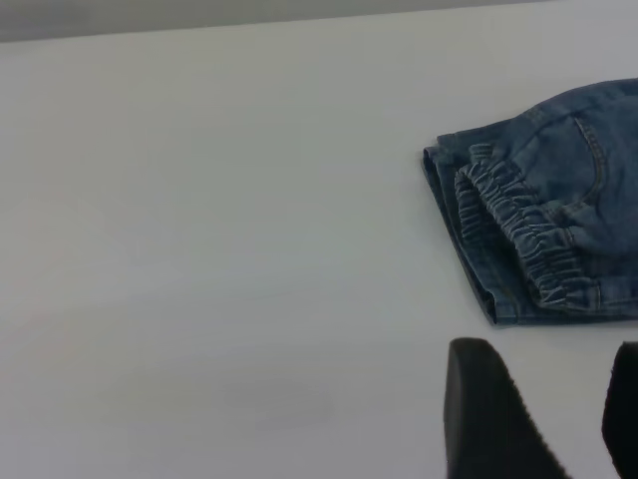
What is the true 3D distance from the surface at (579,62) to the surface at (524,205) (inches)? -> 11.0 in
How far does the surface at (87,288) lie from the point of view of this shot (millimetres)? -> 477 mm
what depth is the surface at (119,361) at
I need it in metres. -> 0.443 m
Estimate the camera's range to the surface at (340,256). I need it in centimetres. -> 50.4 cm
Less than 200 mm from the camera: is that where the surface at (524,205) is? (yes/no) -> No
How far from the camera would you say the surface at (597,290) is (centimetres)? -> 45.0 cm
